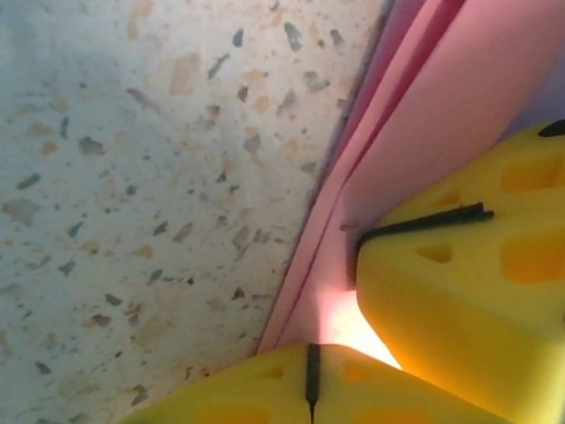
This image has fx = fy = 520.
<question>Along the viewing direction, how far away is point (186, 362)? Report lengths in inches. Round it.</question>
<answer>3in</answer>
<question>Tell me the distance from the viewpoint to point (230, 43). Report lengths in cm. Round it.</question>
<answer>6cm</answer>
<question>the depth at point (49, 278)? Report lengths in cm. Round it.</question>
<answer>6cm</answer>
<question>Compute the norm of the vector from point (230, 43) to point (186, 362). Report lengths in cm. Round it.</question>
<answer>5cm</answer>
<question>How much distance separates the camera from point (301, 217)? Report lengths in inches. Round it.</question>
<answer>3in</answer>
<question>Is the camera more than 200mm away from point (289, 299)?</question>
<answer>no</answer>
